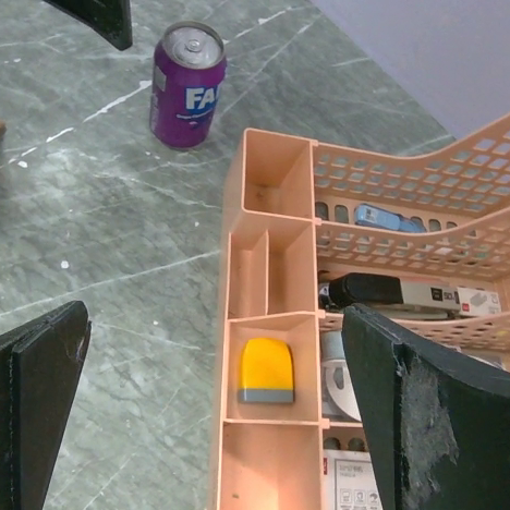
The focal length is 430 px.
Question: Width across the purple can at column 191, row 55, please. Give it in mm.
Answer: That'd be about 60 millimeters.

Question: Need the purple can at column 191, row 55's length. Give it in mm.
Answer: About 117 millimeters, I think.

